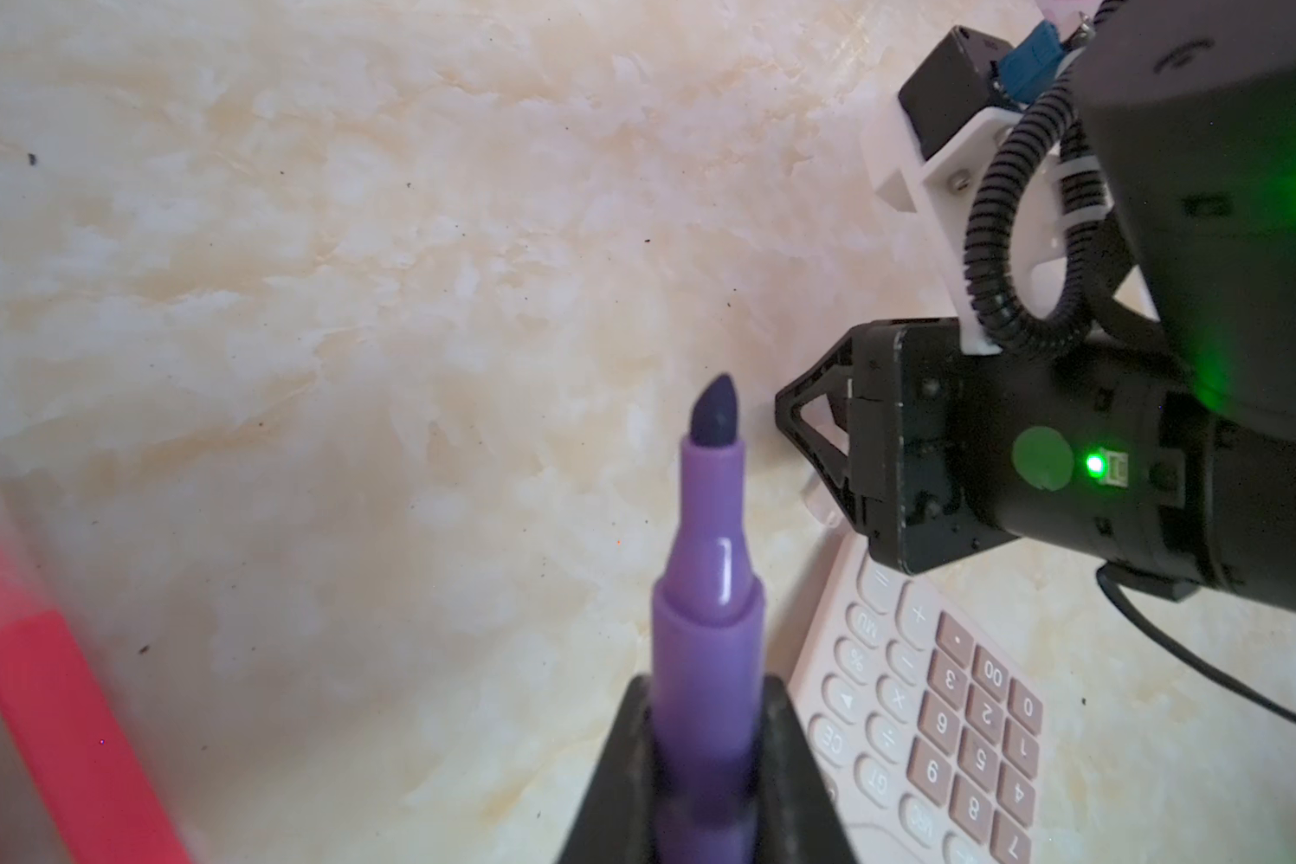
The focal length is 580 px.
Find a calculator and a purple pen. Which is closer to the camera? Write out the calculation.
Calculator: at (923, 715), depth ≈ 22.0 cm
Purple pen: at (715, 668), depth ≈ 7.3 cm
Comparison: 7.3 < 22.0
Closer: purple pen
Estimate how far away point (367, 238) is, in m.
0.213
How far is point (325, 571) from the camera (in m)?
0.175
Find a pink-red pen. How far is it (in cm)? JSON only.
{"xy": [103, 805], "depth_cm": 13.4}
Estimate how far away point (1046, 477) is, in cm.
14.7
